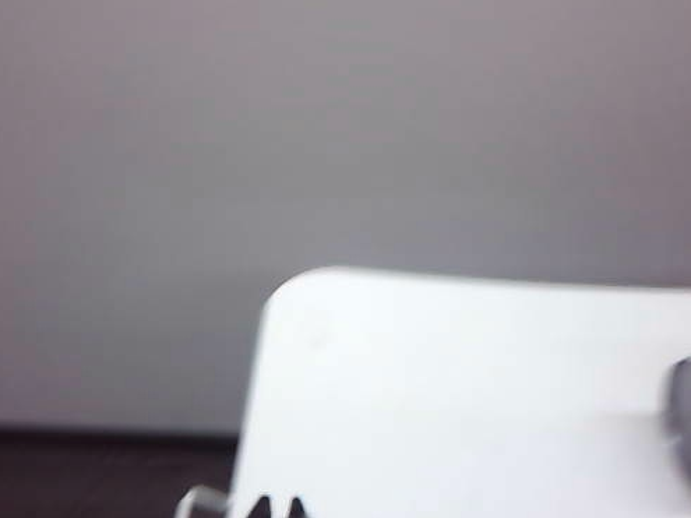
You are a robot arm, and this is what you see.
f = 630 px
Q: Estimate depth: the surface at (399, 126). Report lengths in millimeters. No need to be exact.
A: Maybe 762 mm.
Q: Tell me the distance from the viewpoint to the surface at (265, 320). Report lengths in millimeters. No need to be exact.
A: I'd say 442 mm.
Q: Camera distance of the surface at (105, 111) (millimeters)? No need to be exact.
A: Maybe 768 mm.
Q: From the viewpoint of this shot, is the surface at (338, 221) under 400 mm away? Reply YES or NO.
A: NO
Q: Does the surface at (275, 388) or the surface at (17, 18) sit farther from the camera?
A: The surface at (17, 18) sits farther back.
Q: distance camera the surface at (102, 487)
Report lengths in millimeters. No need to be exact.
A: Approximately 1117 mm.
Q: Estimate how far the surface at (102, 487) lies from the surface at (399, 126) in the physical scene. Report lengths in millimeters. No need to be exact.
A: About 831 mm.
